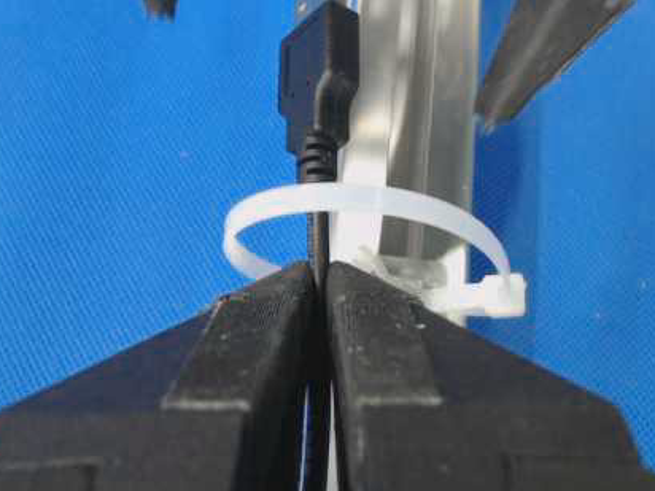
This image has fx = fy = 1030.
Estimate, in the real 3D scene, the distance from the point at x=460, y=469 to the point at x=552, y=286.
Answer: 164mm
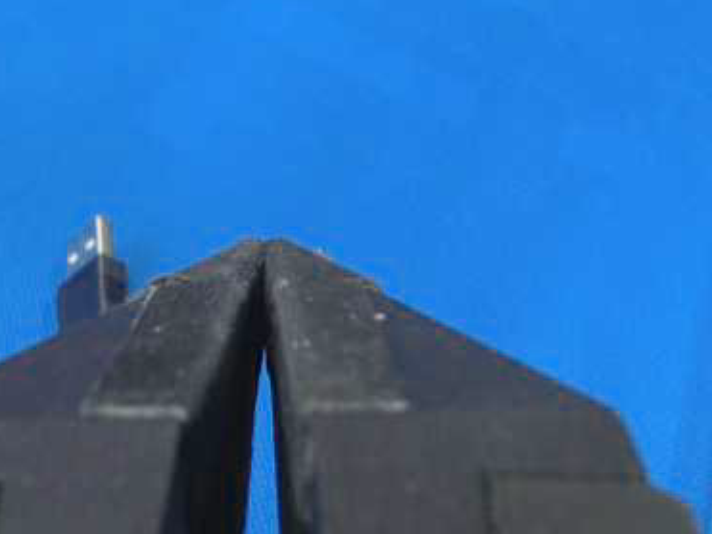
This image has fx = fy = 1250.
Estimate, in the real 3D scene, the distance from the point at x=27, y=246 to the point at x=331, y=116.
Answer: 88mm
